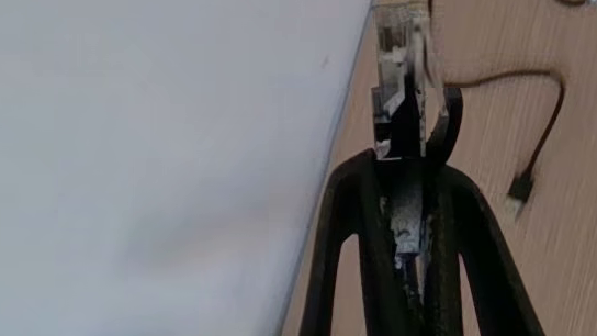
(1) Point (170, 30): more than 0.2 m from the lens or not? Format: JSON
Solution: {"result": true}
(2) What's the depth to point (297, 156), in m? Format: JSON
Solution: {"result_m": 0.593}
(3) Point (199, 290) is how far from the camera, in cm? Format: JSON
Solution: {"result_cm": 54.1}
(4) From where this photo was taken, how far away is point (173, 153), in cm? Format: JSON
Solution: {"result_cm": 52.4}
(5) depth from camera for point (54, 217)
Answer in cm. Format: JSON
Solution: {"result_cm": 47.2}
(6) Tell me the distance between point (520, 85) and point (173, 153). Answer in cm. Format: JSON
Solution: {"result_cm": 24.9}
